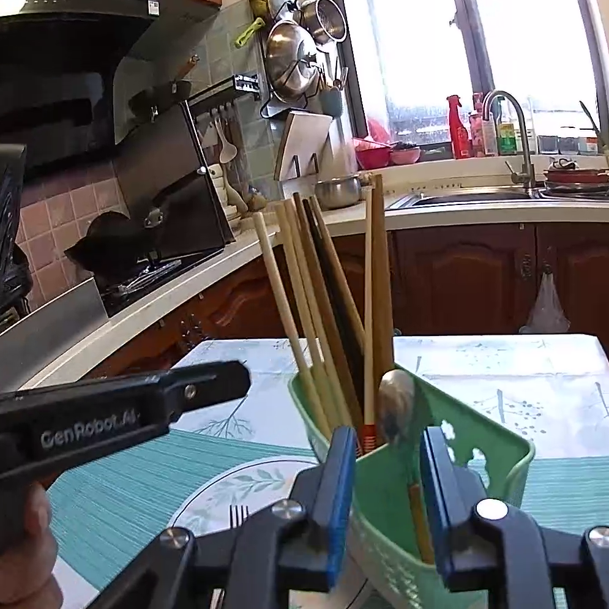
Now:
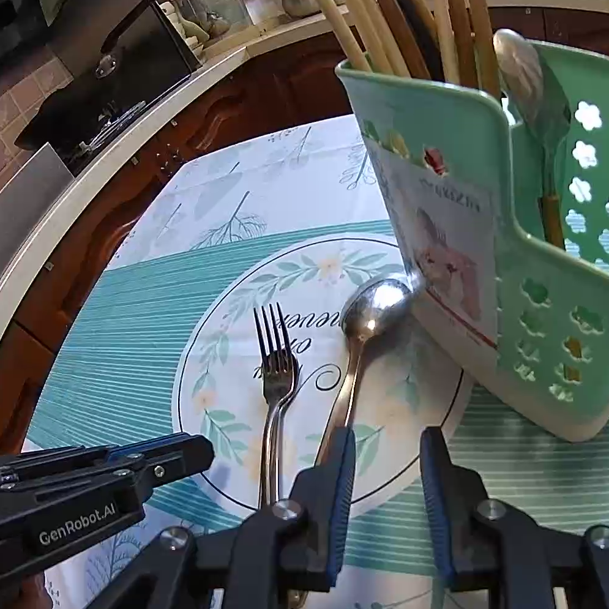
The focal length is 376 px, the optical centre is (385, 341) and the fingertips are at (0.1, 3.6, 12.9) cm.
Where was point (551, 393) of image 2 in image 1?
[412, 605]
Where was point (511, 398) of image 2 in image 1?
[393, 602]
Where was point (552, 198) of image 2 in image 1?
[417, 484]
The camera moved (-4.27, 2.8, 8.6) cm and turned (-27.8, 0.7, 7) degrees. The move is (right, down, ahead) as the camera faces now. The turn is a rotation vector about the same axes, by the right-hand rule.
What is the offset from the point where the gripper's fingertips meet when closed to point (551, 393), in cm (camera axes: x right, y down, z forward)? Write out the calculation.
In image 1: (412, 605)
Lens distortion: large, but it has little effect on this depth
Without the rotation = (412, 605) rotated by (27.8, -0.7, -7) degrees = (419, 385)
Parallax in x = 419 − 551 = -132 px
Pixels from centre = 419 − 385 = 34 px
Depth = (focal length × move right − pixels from centre × move ahead) ÷ parallax = (376 × (-4.27) − 34 × 8.6) ÷ (-132) = (-1605.52 − 292.4) ÷ (-132) = -1897.92 ÷ (-132) = 14.4 cm
Right of the camera ≈ 6.9 cm
Down from the camera ≈ 2.2 cm
From the fingertips = (right, down, depth) − fingertips = (6.9, 2.2, 14.4) − (0.1, 3.6, 12.9) = (6.8, -1.4, 1.5) cm
Is that point where the fingertips would close? no
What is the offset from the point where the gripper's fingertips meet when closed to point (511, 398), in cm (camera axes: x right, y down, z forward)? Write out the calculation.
In image 1: (393, 602)
Lens distortion: large, but it has little effect on this depth
Without the rotation = (393, 602) rotated by (27.8, -0.7, -7) degrees = (404, 385)
Parallax in x = 404 − 511 = -107 px
Pixels from centre = 404 − 385 = 19 px
Depth = (focal length × move right − pixels from centre × move ahead) ÷ parallax = (376 × (-4.27) − 19 × 8.6) ÷ (-107) = (-1605.52 − 163.4) ÷ (-107) = -1768.92 ÷ (-107) = 16.5 cm
Right of the camera ≈ 5.8 cm
Down from the camera ≈ 2.6 cm
From the fingertips = (right, down, depth) − fingertips = (5.8, 2.6, 16.5) − (0.1, 3.6, 12.9) = (5.7, -1.0, 3.6) cm
Is that point where the fingertips would close? no
